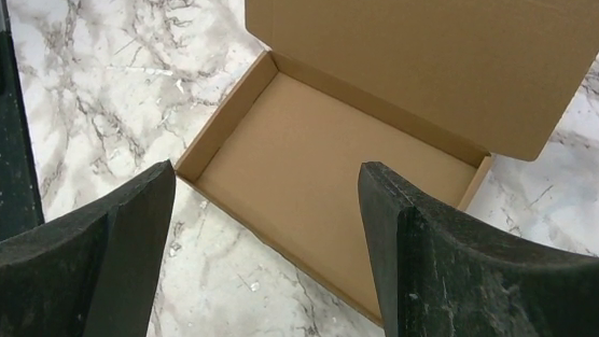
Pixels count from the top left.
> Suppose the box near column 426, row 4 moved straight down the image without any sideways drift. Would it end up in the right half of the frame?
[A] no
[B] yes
[B]
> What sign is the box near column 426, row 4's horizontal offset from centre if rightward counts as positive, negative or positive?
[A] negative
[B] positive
[B]
